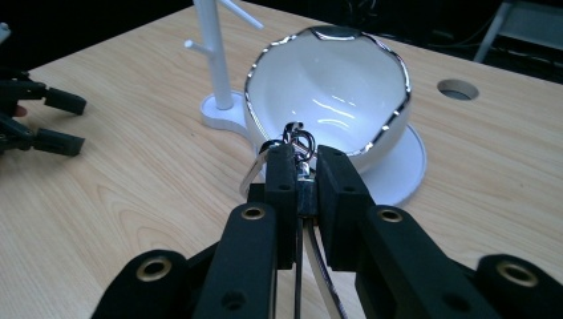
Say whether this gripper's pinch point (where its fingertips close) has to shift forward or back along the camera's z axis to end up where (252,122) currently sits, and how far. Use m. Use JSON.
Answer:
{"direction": "forward", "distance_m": 0.110}

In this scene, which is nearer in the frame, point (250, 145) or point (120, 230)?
point (120, 230)

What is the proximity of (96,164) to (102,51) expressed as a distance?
11.29 inches

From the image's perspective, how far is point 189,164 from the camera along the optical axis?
30.2cm

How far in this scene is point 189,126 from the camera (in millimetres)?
343

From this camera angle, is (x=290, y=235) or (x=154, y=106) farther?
(x=154, y=106)

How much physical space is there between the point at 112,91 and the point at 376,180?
0.375 m

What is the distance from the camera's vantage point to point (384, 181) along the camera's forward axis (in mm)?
256

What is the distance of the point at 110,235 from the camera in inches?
9.76

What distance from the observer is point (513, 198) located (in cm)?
25.5

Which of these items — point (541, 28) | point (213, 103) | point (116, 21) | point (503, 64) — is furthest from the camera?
point (503, 64)

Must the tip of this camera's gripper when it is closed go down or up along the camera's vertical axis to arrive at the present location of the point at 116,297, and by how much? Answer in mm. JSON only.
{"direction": "down", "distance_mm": 18}

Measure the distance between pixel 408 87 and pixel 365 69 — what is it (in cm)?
5.7

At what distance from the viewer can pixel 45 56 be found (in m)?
0.627

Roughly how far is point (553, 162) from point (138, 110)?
18.24 inches

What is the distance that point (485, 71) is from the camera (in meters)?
0.399

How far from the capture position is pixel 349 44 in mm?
253

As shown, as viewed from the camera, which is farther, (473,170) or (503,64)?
(503,64)

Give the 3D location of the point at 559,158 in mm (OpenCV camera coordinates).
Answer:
(276, 0, 285)

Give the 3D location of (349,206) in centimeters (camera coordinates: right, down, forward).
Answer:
(1.8, 1.3, 7.7)

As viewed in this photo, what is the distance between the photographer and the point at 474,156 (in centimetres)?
29.2

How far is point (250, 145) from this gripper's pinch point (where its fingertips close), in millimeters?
209

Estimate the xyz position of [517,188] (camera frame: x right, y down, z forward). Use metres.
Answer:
(0.217, 0.026, 0.263)

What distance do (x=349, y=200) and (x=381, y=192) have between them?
18.6 centimetres

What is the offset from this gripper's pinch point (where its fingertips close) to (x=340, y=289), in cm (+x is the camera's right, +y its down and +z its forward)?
(3.4, 8.8, 9.7)

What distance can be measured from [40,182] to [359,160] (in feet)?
1.037

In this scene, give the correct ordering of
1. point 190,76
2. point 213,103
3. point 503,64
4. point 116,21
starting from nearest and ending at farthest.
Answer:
point 213,103 → point 190,76 → point 116,21 → point 503,64
